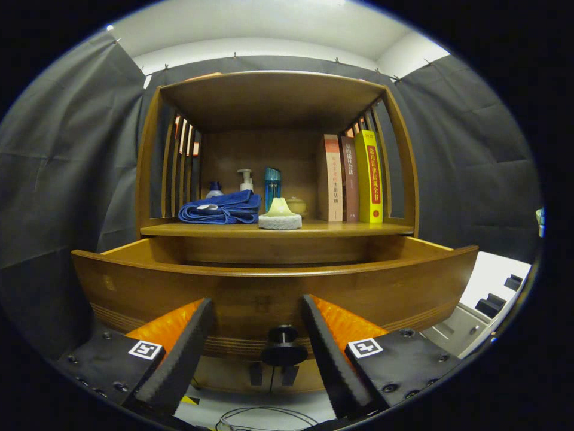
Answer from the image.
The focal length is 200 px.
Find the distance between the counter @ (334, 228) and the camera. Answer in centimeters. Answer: Roughly 35.2 cm from the viewpoint.
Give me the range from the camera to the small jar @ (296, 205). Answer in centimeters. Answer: It's roughly 61.5 cm from the lens.
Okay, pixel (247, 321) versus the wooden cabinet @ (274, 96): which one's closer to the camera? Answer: Closer: pixel (247, 321)
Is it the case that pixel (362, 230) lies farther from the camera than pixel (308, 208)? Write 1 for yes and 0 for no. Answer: 0
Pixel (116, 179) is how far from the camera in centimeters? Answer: 77.3 cm or so.
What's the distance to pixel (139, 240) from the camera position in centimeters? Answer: 30.5 cm or so.
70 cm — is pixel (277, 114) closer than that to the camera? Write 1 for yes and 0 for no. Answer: 1
